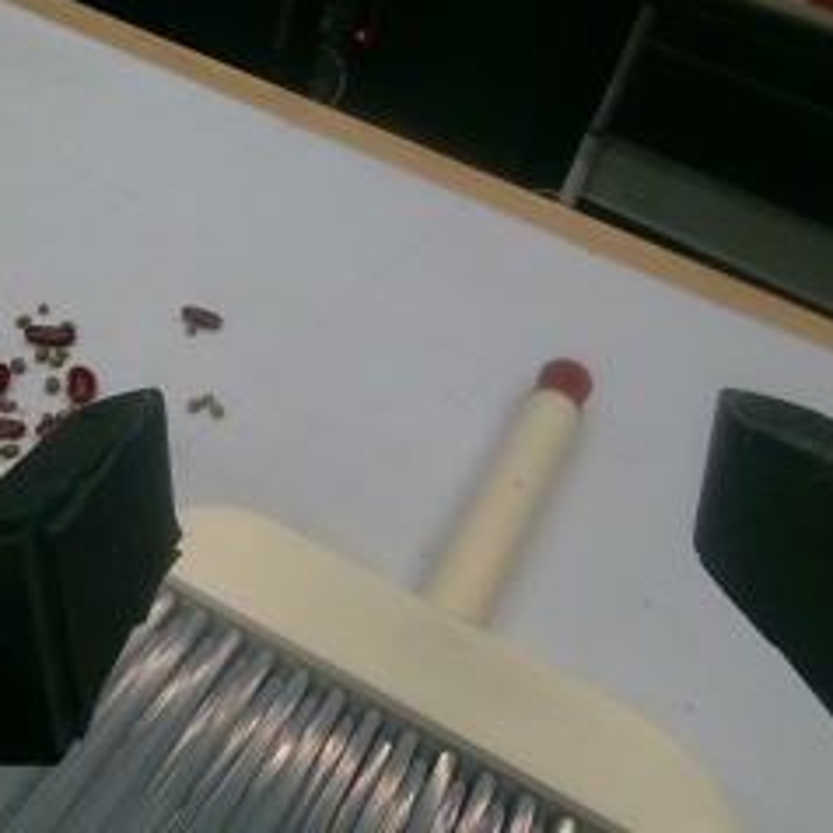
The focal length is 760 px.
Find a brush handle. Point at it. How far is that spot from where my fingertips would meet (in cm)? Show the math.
Where the fingertips would meet: at (437, 457), depth ≈ 11.2 cm
Brush handle: at (474, 565), depth ≈ 24.0 cm
Ahead = object depth - fingertip depth = 24.0 - 11.2 = 12.8 cm
Right of the fingertips ≈ 2.2 cm
Down from the fingertips ≈ 4.2 cm
Straight-line distance = √(ahead² + right² + down²) = √(12.8² + 2.2² + 4.2²) = 13.6 cm
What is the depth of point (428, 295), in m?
0.36
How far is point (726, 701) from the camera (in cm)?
22.7
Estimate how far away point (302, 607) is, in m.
0.22
